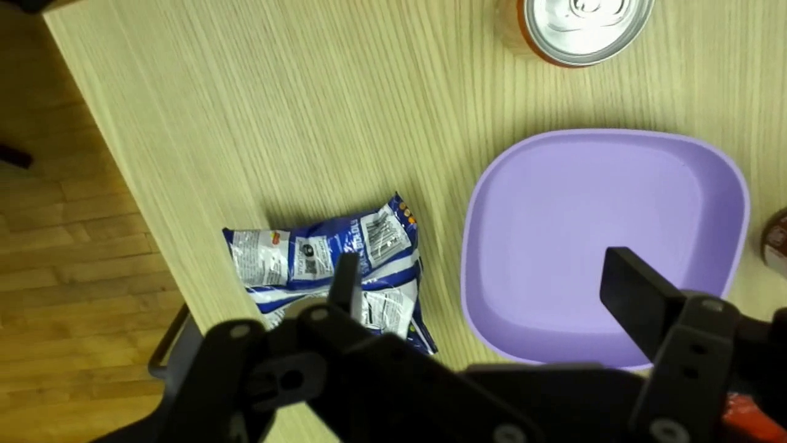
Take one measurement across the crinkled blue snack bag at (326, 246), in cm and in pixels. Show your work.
Physical size ~ 13.4 cm
Endpoints: (235, 265), (417, 228)
Size in the image = sqrt((417 - 235)**2 + (265 - 228)**2) = 186 px
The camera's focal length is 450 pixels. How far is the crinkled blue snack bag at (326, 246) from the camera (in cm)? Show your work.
Depth = focal length * physical size / size in the image = 450 * 13.4 / 186 = 32.4 cm
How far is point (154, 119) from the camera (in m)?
0.336
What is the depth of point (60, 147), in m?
1.152
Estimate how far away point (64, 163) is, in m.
1.169
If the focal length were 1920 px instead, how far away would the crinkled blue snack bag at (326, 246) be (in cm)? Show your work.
Depth = focal length * physical size / size in the image = 1920 * 13.4 / 186 = 138.3 cm
